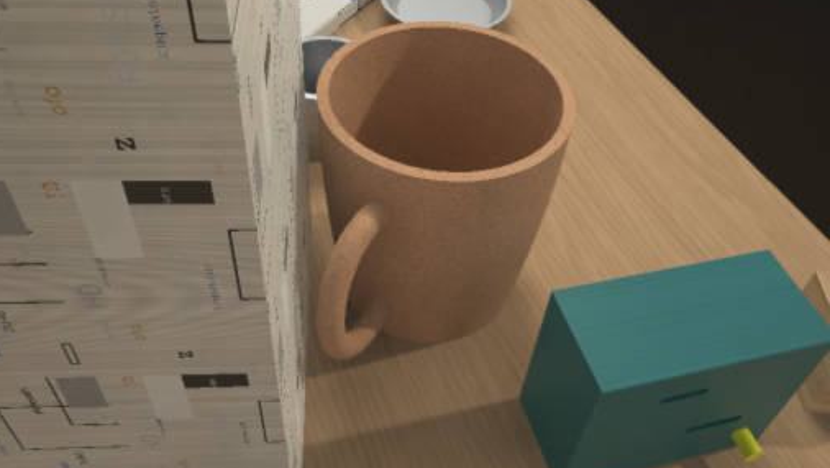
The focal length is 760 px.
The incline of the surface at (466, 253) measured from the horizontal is 87 deg.
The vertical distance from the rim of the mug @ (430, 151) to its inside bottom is 0.101 meters.
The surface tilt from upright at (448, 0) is 90 deg.
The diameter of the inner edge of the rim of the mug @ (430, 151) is 0.089 meters.
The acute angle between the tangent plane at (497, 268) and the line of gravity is 5 deg.
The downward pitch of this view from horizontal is 48 deg.
